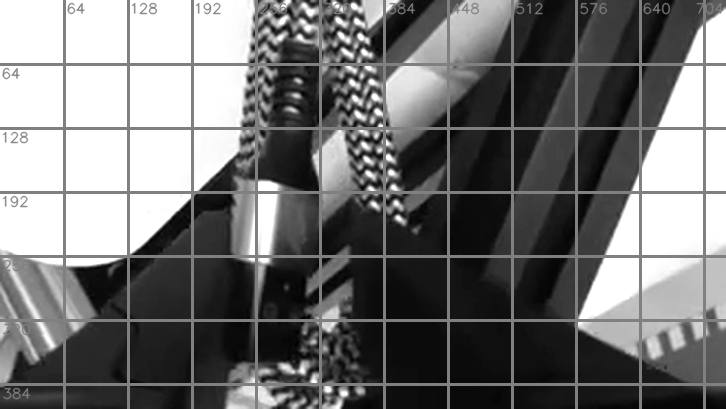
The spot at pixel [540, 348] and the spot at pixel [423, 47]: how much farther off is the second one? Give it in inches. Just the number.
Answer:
6.1
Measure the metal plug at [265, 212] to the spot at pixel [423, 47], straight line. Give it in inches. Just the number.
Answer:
5.6
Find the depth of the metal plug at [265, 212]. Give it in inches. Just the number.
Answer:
3.8
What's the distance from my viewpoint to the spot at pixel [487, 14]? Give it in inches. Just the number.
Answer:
8.4
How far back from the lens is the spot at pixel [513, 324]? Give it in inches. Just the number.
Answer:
3.0
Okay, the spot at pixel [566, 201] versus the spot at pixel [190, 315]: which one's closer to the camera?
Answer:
spot at pixel [190, 315]
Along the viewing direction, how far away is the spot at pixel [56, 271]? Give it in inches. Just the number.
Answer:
8.4
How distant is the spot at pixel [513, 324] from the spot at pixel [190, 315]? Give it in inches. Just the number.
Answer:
1.2
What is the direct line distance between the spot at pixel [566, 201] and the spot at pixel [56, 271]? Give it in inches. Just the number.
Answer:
6.3
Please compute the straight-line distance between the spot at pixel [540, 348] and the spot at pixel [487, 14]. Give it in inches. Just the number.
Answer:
6.3
